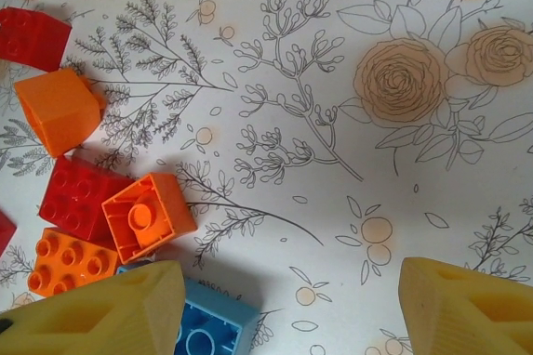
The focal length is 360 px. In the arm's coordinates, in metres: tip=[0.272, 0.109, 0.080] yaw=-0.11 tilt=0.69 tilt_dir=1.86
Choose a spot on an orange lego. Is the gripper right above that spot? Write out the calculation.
Orange lego: at (147, 215)
Going straight down, the gripper lands at: (339, 248)
Gap right in the image ≈ -0.086 m
Gap up in the image ≈ 0.015 m
Image right, in the arm's axes = (cos(yaw), sin(yaw)) = (cos(-0.11), sin(-0.11)) = (0.994, -0.110)
Image up, in the arm's axes = (-sin(yaw), cos(yaw)) = (0.110, 0.994)
Move = gap right × image right + gap up × image up = -0.086 × (0.994, -0.110) + 0.015 × (0.110, 0.994) = (-0.084, 0.024) m
Target = tip + move = (0.272, 0.109) + (-0.084, 0.024) = (0.188, 0.133) m
Distance to move = √((-0.084)² + 0.024²) = 0.087 m
Lined up (within 0.02 m)? 0.087 ≥ 0.02, so no
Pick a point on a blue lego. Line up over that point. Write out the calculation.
Blue lego: at (217, 329)
Going straight down, the gripper lands at: (339, 248)
Gap right in the image ≈ -0.050 m
Gap up in the image ≈ -0.033 m
Image right, in the arm's axes = (cos(yaw), sin(yaw)) = (cos(-0.11), sin(-0.11)) = (0.994, -0.110)
Image up, in the arm's axes = (-sin(yaw), cos(yaw)) = (0.110, 0.994)
Move = gap right × image right + gap up × image up = -0.050 × (0.994, -0.110) + (-0.033) × (0.110, 0.994) = (-0.053, -0.027) m
Target = tip + move = (0.272, 0.109) + (-0.053, -0.027) = (0.219, 0.082) m
Distance to move = √((-0.053)² + (-0.027)²) = 0.059 m
Lined up to begin with (within 0.02 m)? 0.059 ≥ 0.02, so no
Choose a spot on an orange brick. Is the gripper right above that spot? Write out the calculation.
Orange brick: at (71, 263)
Going straight down, the gripper lands at: (339, 248)
Gap right in the image ≈ -0.125 m
Gap up in the image ≈ -0.007 m
Image right, in the arm's axes = (cos(yaw), sin(yaw)) = (cos(-0.11), sin(-0.11)) = (0.994, -0.110)
Image up, in the arm's axes = (-sin(yaw), cos(yaw)) = (0.110, 0.994)
Move = gap right × image right + gap up × image up = -0.125 × (0.994, -0.110) + (-0.007) × (0.110, 0.994) = (-0.125, 0.007) m
Target = tip + move = (0.272, 0.109) + (-0.125, 0.007) = (0.147, 0.116) m
Distance to move = √((-0.125)² + 0.007²) = 0.125 m
Lined up (within 0.02 m)? 0.125 ≥ 0.02, so no
